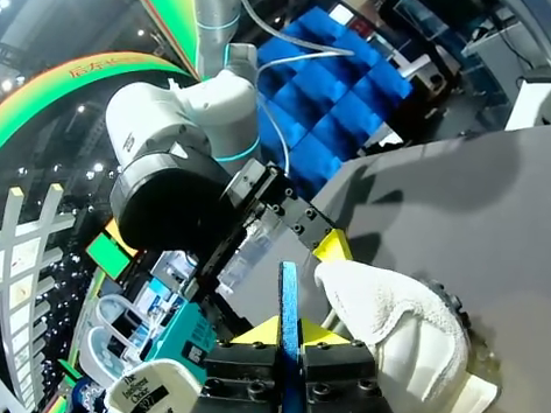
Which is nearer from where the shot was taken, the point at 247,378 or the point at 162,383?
the point at 247,378

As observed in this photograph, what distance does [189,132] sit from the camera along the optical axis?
0.224 metres

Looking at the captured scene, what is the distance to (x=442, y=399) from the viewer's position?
66mm

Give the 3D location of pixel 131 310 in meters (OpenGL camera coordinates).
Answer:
(-3.176, -2.132, -4.310)

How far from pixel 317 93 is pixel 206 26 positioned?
196.0 cm

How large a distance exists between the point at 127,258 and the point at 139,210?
7100 mm

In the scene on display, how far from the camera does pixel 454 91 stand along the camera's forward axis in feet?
7.522

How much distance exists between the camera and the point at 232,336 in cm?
16.6

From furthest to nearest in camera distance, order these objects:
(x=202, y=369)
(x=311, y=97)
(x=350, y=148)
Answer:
(x=350, y=148) → (x=311, y=97) → (x=202, y=369)

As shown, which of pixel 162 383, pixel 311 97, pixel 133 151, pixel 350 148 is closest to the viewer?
pixel 162 383

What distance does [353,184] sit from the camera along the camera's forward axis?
0.612m

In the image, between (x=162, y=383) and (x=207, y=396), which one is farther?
(x=162, y=383)

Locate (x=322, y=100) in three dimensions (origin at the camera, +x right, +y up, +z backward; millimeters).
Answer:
(421, 1014, -2179)

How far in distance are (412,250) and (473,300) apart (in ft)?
0.373

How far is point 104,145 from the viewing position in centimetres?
446.6

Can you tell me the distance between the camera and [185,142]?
22.4cm

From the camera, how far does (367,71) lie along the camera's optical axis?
213.7cm

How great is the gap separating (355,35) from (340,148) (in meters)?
1.283

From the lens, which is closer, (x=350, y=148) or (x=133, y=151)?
(x=133, y=151)

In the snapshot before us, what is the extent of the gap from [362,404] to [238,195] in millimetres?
147

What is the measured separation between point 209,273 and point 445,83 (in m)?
3.579

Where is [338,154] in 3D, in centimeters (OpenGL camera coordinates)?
(60.0, 51.1, -231.2)

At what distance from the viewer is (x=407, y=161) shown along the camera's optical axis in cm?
41.9
